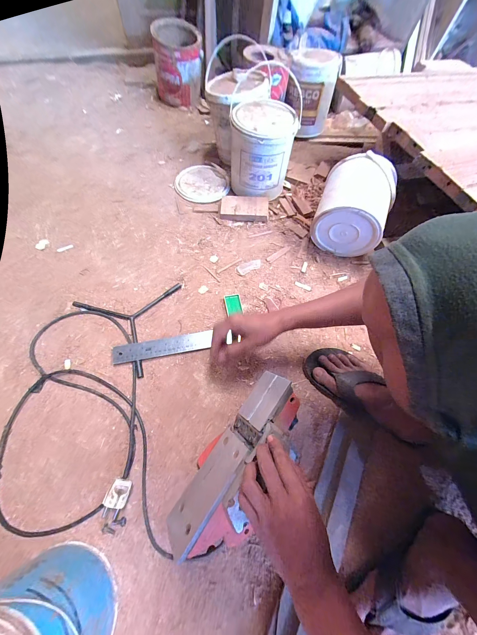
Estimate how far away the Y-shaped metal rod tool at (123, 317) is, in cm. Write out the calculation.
Edge pixels: (73, 306), (181, 284)
Actual size across the line of sight ≈ 26.1 cm
Apparent size = √((181 - 73)² + (306 - 284)²) = 110 px
Focal length ≈ 240 px
Distance = focal length × actual size / apparent size = 240 × 26.1 / 110 = 56.9 cm
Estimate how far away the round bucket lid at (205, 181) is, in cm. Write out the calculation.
Edge pixels: (173, 184), (230, 184)
Actual size across the line of sight ≈ 18.2 cm
Apparent size = 230 - 173 = 57 px
Distance = focal length × actual size / apparent size = 240 × 18.2 / 57 = 76.6 cm
